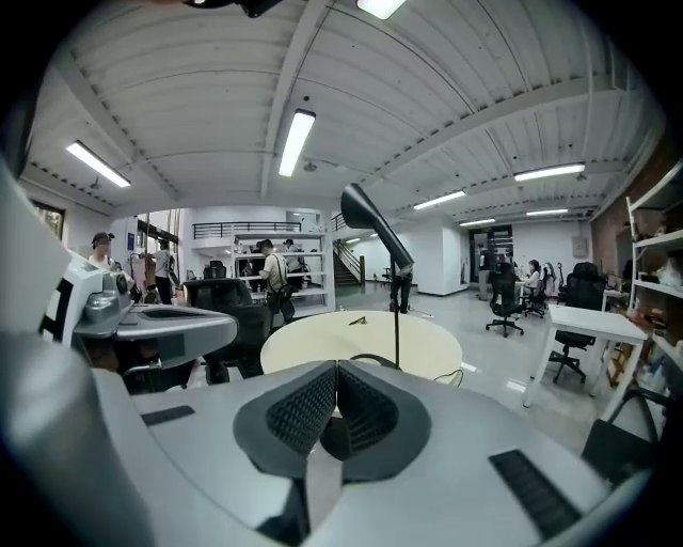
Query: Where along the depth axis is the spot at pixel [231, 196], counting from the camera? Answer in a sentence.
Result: Looking through the camera, the spot at pixel [231, 196] is about 301 cm away.
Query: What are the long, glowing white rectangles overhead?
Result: They are ceiling lights.
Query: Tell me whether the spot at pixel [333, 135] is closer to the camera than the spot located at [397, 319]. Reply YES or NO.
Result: NO
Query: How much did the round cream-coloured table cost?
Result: Can't tell from the photo.
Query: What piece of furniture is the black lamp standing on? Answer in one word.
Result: Table
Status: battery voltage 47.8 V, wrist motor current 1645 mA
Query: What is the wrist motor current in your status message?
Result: The wrist motor current is 1645 mA.
